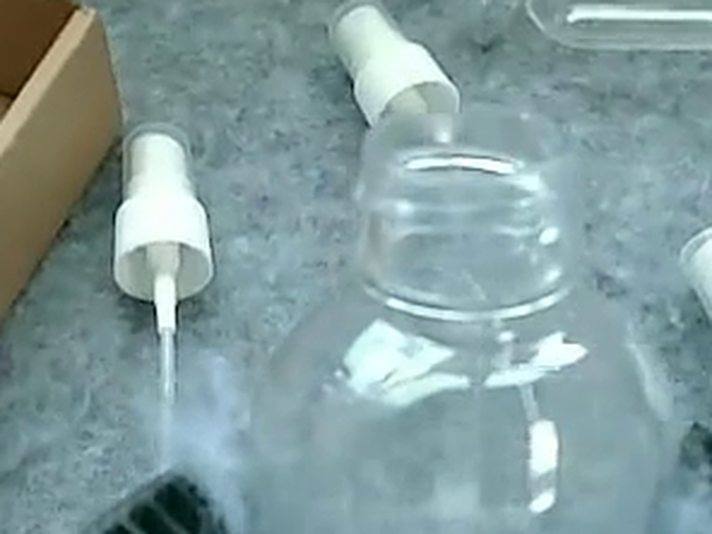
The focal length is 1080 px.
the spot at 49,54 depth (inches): 10
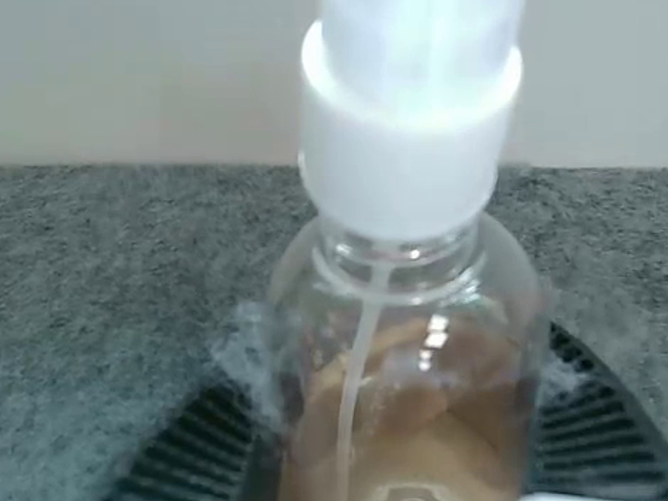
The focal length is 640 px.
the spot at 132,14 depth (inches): 10
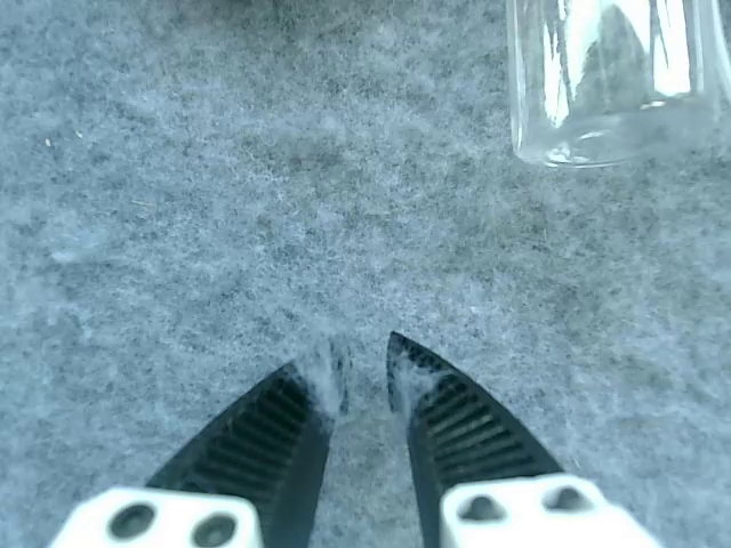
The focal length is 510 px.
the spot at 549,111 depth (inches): 5
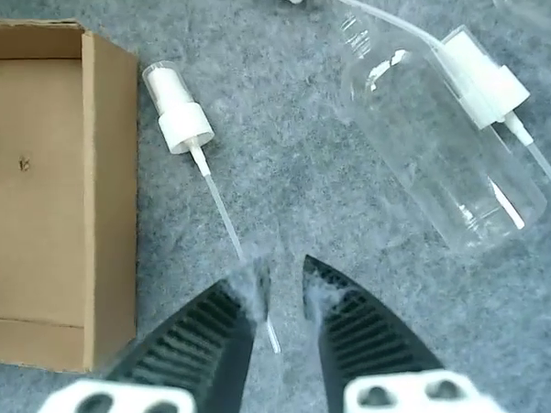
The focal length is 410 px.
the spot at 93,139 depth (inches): 7
